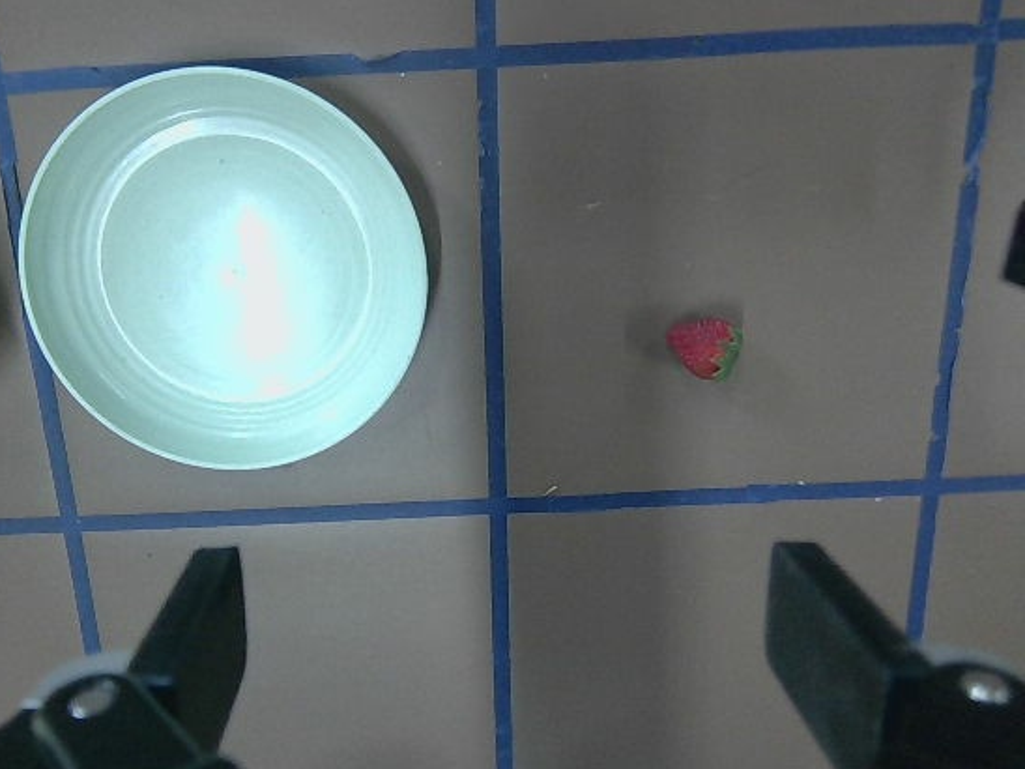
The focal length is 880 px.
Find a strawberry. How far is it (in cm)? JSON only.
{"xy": [707, 345], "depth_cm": 43.3}
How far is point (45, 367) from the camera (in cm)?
46.3
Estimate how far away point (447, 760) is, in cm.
53.3
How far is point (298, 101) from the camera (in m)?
0.404
